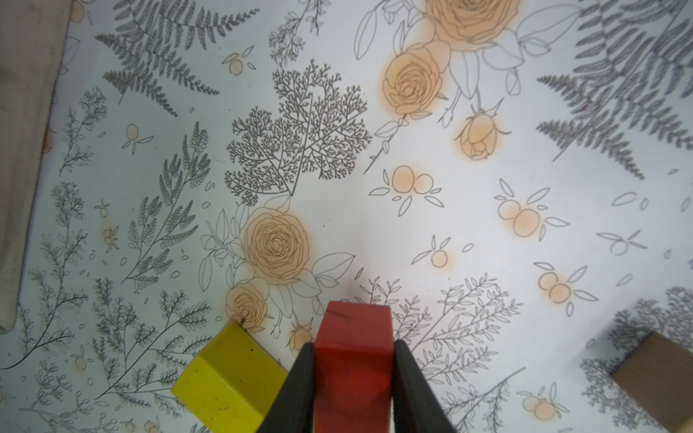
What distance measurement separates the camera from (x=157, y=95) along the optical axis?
13.5 cm

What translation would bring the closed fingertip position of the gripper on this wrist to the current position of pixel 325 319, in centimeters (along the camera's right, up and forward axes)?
(-1.0, 1.0, 0.5)

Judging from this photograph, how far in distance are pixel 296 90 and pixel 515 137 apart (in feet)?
0.351

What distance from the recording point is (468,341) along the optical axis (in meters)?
0.128

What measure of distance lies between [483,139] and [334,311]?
100 millimetres

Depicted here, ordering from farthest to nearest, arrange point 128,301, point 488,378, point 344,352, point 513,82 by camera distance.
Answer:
point 128,301 > point 488,378 > point 513,82 > point 344,352

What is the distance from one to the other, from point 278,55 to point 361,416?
15.4cm

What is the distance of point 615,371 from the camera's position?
11.9cm

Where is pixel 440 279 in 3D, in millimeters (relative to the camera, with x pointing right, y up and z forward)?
(47, -31, 126)

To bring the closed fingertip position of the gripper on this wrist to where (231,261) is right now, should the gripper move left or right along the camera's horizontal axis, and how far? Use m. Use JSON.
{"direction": "left", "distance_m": 0.070}

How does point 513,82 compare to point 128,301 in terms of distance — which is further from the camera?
point 128,301

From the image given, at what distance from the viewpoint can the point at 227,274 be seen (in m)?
0.144

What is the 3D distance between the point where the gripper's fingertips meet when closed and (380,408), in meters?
0.020

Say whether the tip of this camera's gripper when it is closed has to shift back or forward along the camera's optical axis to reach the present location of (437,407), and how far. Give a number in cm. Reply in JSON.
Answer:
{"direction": "back", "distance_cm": 3.0}

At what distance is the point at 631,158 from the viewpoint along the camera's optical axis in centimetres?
10.6

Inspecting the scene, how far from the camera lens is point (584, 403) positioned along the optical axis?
12.4 cm

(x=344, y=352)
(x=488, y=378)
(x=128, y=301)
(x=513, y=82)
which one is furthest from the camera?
(x=128, y=301)

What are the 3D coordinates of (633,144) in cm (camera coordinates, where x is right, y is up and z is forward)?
(12.3, 2.9, 10.5)

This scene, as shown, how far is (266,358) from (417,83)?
0.162 metres

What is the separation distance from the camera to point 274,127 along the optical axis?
0.128 metres

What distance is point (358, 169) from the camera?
12.4cm

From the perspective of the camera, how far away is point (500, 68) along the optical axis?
0.357 feet

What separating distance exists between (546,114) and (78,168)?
259 millimetres

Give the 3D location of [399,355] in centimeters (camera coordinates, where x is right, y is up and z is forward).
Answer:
(1.7, -4.6, 8.5)

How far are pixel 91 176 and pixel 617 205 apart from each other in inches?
11.14

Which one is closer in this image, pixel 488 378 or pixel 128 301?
pixel 488 378

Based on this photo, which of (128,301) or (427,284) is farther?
(128,301)
